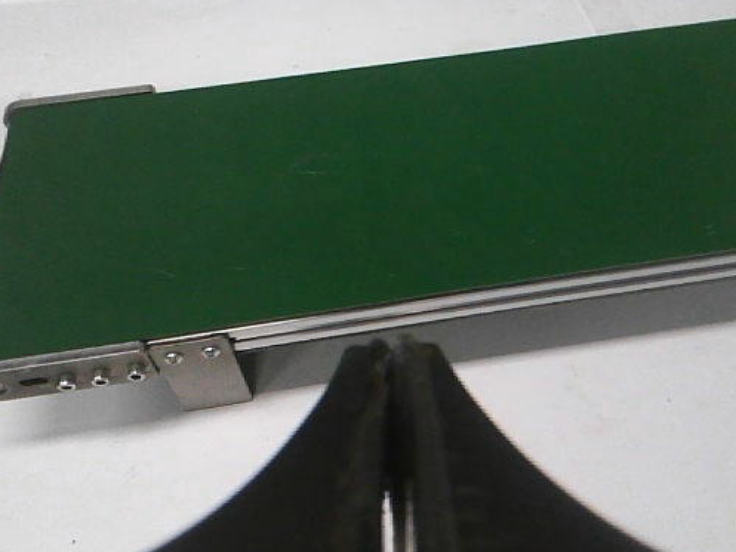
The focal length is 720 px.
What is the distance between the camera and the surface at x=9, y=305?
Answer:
Seen from the camera, the surface at x=9, y=305 lies at a depth of 0.324 m.
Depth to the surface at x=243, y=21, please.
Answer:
The surface at x=243, y=21 is at a depth of 0.518 m.
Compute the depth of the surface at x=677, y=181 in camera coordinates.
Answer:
From the lens, the surface at x=677, y=181 is about 0.342 m away.
